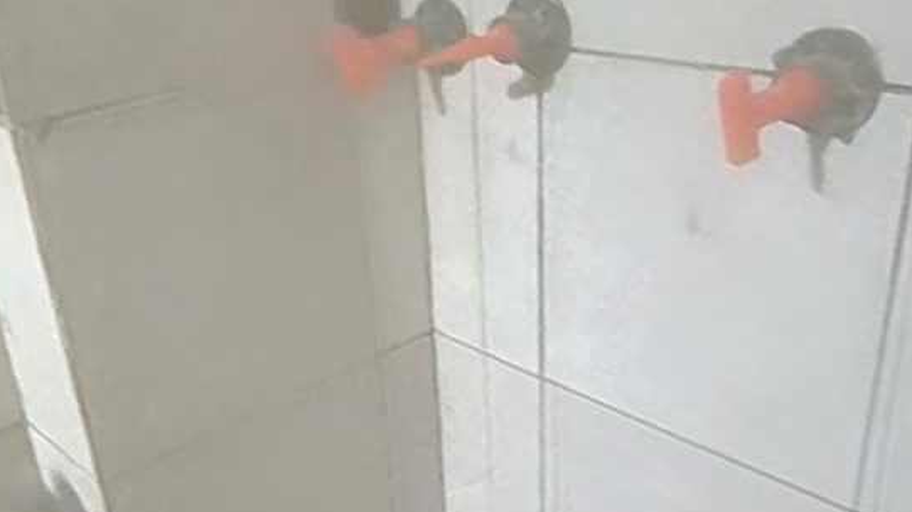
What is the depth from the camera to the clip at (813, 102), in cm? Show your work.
Edge pixels: (717, 89), (884, 89)
Physical size parallel to the image plane ≈ 4.9 cm
Size in pixels = 884 − 717 = 167 px
Focal length ≈ 1020 px
Depth = focal length × physical size ÷ size in pixels = 1020 × 4.9 ÷ 167 = 29.9 cm
